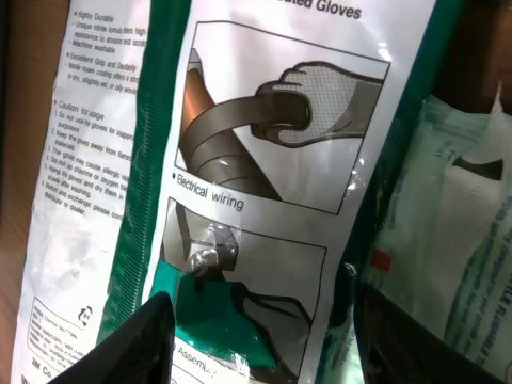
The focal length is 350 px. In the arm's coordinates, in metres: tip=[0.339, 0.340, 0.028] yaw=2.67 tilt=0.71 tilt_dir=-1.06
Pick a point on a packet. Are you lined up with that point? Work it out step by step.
Packet: pixel (283, 81)
Spot straight below the gripper: (254, 317)
Gap right in the image ≈ 0.015 m
Gap up in the image ≈ 0.059 m
Image right, in the arm's axes = (cos(yaw), sin(yaw)) = (cos(2.67), sin(2.67)) = (-0.891, 0.454)
Image up, in the arm's axes = (-sin(yaw), cos(yaw)) = (-0.454, -0.891)
Move = gap right × image right + gap up × image up = 0.015 × (-0.891, 0.454) + 0.059 × (-0.454, -0.891) = (-0.040, -0.046) m
New position = tip + move = (0.339, 0.340) + (-0.040, -0.046) = (0.299, 0.294) m
Length of the move = √((-0.040)² + (-0.046)²) = 0.061 m
Lined up (within 0.02 m)? 0.061 ≥ 0.02, so no
